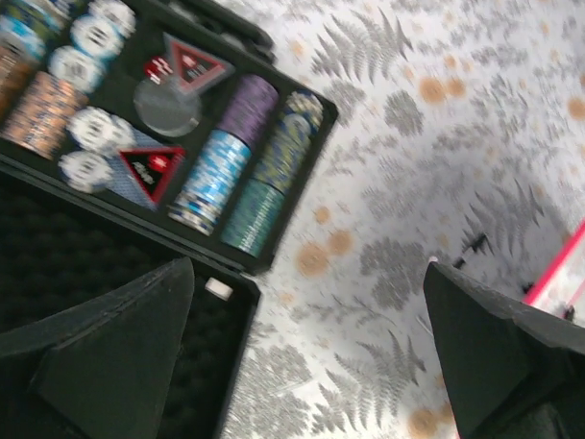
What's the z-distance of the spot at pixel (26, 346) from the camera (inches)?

2.9 inches from the camera.

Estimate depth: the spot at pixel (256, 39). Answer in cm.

Approximately 46.7 centimeters.

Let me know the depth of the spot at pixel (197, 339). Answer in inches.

Close to 13.9 inches.

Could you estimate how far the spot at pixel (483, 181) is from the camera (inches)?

21.8 inches.

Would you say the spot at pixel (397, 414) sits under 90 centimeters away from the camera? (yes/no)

Yes.

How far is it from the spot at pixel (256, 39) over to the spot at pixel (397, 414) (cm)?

Around 46.0 centimeters, point to point.

